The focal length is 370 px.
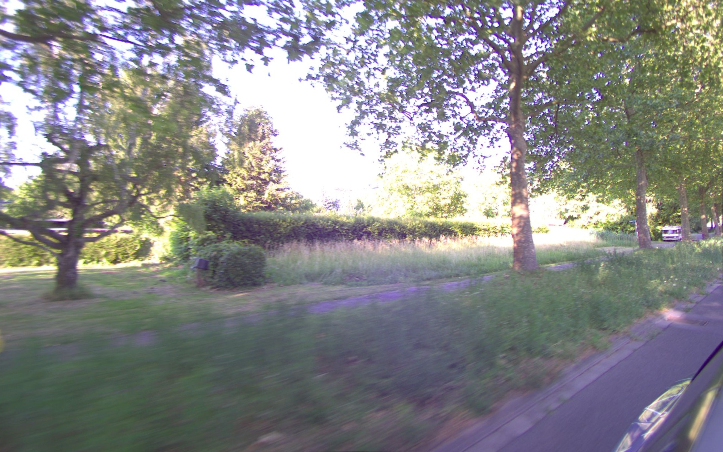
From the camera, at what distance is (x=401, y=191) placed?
34776 mm

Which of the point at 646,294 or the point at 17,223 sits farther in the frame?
the point at 17,223

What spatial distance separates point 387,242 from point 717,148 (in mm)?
19958

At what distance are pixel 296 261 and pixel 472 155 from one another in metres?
9.55

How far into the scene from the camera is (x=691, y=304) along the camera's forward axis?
6.93 metres

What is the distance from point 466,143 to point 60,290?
15.8 metres

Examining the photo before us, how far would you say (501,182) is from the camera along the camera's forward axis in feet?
57.1

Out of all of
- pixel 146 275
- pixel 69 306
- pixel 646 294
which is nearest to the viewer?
pixel 646 294

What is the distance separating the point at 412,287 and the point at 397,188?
27053mm

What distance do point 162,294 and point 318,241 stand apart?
35.9 feet

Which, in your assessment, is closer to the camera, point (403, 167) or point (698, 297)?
point (698, 297)

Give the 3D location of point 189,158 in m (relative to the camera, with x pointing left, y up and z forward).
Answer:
(5.92, 2.15, 13.23)

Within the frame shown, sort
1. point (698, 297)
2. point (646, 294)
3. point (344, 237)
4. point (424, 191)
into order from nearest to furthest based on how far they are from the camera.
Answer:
point (646, 294) → point (698, 297) → point (344, 237) → point (424, 191)

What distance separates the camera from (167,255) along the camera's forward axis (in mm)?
22052

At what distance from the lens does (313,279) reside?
52.3ft

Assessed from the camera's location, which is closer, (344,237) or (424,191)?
(344,237)

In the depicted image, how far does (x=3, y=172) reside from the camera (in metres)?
13.4

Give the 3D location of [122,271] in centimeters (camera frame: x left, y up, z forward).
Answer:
(1134, -232, 1814)

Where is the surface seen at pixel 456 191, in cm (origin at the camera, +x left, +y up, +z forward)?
(-924, 270, 3443)

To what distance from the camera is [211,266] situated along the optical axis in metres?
16.2

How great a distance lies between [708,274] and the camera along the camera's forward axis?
925 centimetres

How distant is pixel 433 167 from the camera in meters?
33.3

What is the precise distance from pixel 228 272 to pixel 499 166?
472 inches
